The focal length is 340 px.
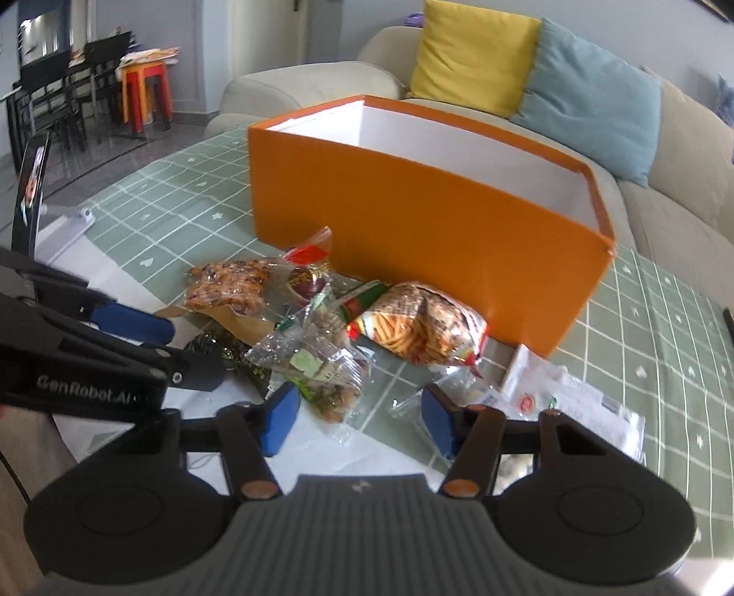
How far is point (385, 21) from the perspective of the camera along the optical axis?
1.150 m

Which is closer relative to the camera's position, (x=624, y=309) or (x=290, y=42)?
(x=624, y=309)

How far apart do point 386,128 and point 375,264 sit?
9.29 inches

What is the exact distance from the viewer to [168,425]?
0.240ft

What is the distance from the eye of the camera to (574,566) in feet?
0.105

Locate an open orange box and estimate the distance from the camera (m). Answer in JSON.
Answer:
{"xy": [436, 220], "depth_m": 0.227}

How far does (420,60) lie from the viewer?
94.0cm

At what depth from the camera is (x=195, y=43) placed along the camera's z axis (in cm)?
156.6

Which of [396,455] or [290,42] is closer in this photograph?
[396,455]

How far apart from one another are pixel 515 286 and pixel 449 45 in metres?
1.039

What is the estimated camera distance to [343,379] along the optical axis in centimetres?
18.9

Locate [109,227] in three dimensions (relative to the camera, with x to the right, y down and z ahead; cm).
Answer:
(-32.1, -9.2, 33.7)

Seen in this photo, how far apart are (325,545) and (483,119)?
996 millimetres

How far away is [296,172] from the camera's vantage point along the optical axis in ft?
0.842

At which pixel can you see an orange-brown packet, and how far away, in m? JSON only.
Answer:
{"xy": [229, 279], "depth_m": 0.251}

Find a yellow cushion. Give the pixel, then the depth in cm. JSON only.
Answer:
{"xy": [473, 54], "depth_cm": 84.7}

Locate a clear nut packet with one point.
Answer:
[321, 371]

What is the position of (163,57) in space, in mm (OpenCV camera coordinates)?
(-1317, -1586, 1535)

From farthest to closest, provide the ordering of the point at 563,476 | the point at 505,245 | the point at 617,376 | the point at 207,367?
the point at 617,376
the point at 505,245
the point at 207,367
the point at 563,476

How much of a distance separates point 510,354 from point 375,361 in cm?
10.8

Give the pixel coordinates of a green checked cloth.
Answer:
[666, 321]

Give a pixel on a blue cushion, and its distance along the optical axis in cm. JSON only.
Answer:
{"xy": [592, 100], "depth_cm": 69.4}

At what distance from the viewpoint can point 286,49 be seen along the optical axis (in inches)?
87.54
